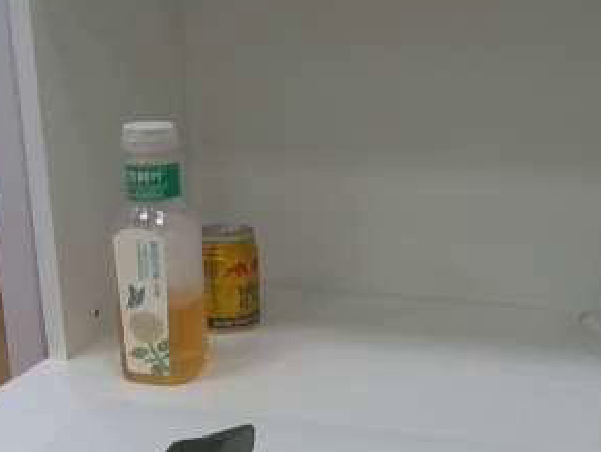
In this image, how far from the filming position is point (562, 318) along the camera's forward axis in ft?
2.528

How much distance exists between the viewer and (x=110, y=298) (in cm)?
77.5

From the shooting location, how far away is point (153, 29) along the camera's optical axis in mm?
821

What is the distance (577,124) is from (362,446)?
15.77 inches

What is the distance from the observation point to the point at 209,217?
90.7 centimetres

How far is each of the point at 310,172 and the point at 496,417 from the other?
36.4 cm

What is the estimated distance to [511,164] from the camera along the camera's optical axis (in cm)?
78.5

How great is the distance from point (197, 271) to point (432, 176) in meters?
0.278

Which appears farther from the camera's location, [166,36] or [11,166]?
[11,166]

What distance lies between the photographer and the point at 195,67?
0.874 meters

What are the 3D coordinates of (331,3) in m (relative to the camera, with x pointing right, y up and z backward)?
(0.032, 0.219, -0.809)

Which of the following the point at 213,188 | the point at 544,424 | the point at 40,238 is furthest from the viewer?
the point at 213,188

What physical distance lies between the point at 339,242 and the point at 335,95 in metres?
0.153

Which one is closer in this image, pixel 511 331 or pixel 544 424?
pixel 544 424

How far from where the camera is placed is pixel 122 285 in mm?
645

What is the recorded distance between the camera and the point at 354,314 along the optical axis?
0.804 meters

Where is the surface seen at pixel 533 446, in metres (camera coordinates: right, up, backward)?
(0.159, -0.151, -0.538)

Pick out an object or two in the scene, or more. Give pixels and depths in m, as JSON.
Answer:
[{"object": "green-capped bottle", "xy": [155, 254], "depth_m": 0.630}, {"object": "small can", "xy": [230, 277], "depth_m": 0.750}]
